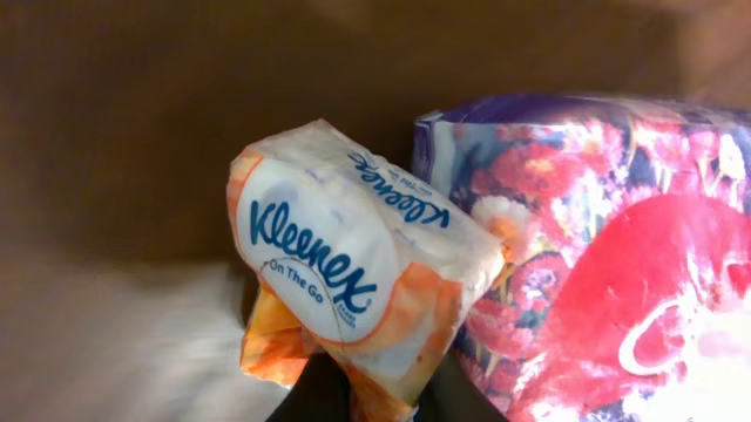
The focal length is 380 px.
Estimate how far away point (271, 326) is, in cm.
9.1
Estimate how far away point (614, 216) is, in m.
0.08
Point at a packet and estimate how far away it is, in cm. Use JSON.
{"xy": [377, 263], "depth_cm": 6.9}
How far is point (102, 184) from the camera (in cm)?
9.2
